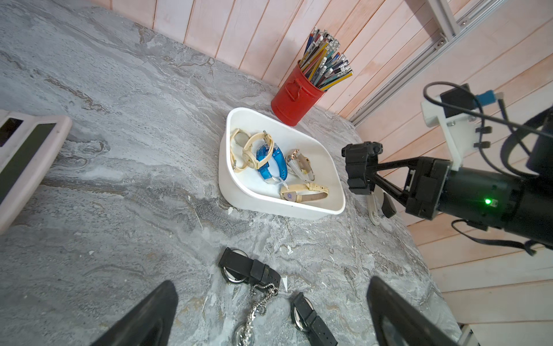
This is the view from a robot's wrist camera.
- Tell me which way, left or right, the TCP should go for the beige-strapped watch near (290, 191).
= right
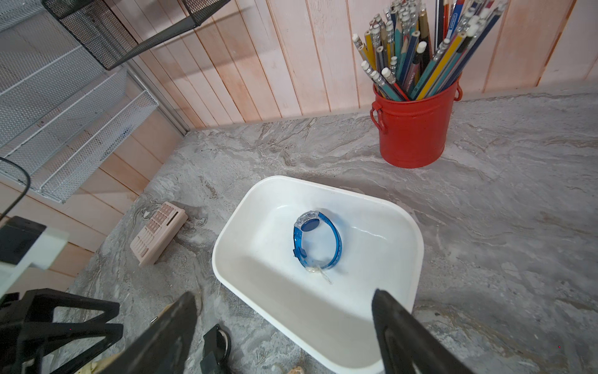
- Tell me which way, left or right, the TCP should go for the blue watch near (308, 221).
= right
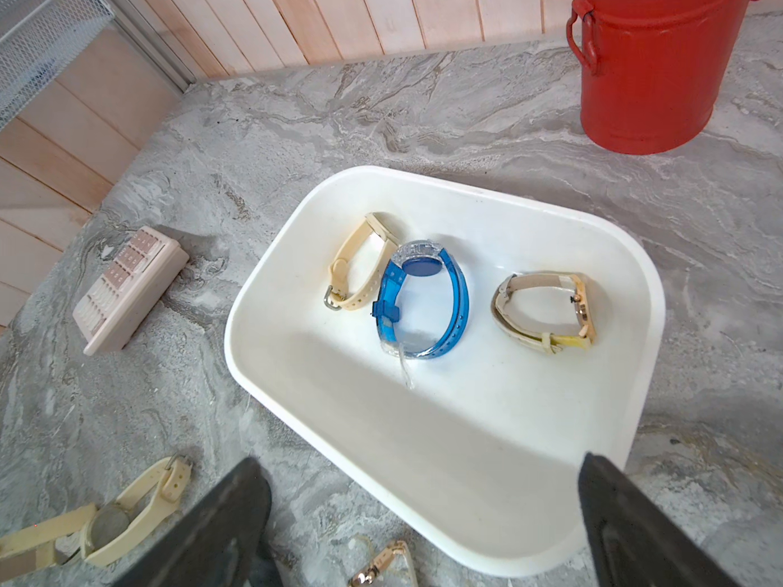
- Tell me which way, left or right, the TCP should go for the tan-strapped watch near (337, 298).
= left
